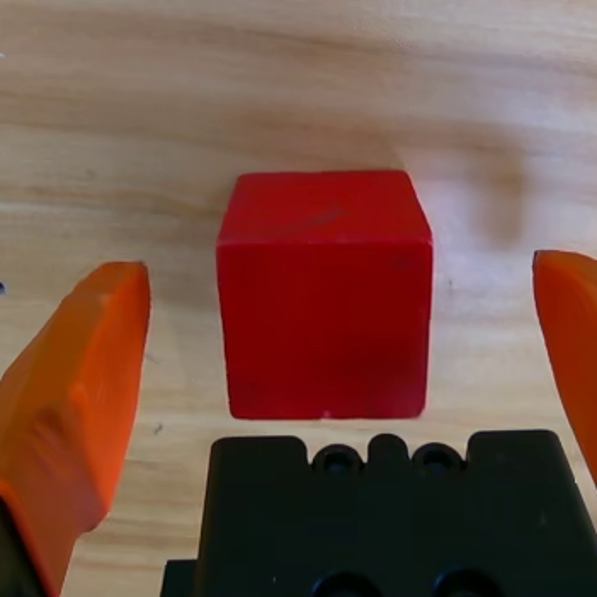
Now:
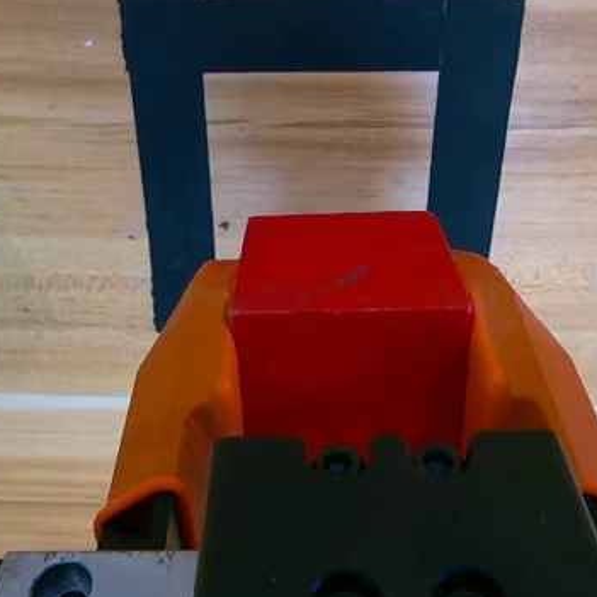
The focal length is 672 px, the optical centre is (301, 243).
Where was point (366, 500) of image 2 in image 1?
on the gripper
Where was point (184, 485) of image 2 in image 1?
on the gripper
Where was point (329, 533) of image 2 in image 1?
on the gripper
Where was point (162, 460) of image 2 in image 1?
on the gripper
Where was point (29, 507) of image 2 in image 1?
out of view
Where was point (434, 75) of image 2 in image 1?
out of view
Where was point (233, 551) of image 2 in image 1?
on the gripper
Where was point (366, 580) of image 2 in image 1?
on the gripper
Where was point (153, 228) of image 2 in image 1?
out of view
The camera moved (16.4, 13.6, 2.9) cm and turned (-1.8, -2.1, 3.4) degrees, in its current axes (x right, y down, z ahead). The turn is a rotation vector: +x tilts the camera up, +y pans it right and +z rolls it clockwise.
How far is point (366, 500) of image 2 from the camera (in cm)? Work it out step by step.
Match in image 1: it moves with the camera, so can't triangulate
Estimated depth ≈ 7.2 cm
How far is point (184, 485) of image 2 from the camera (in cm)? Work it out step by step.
Match in image 1: it moves with the camera, so can't triangulate
Estimated depth ≈ 8.9 cm
